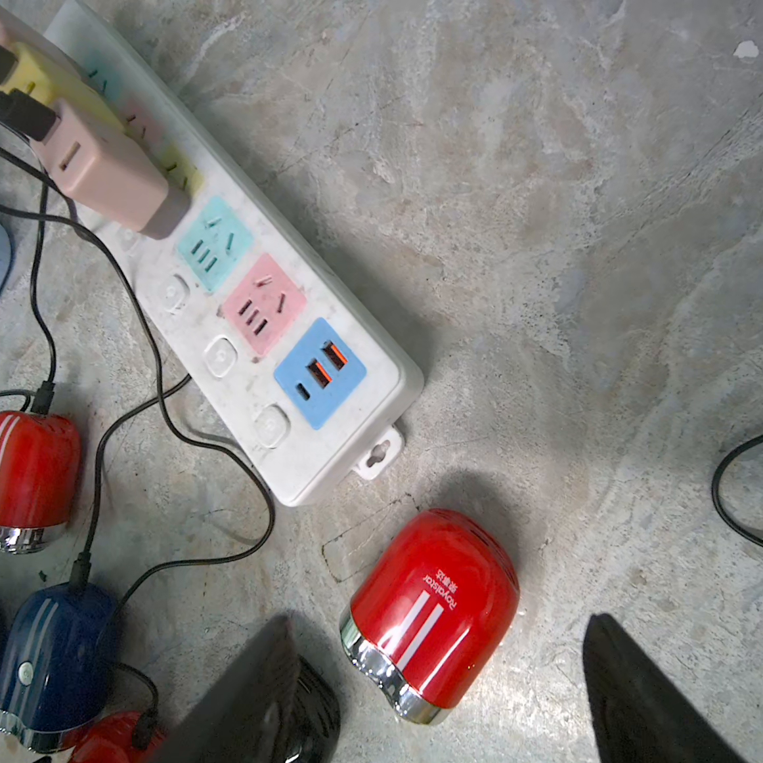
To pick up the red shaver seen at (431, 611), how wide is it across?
5.4 centimeters
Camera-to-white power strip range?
19.1 centimeters
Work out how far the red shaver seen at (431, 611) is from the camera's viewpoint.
16.9 centimeters
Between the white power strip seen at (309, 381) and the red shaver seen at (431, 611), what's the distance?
10.0 centimeters
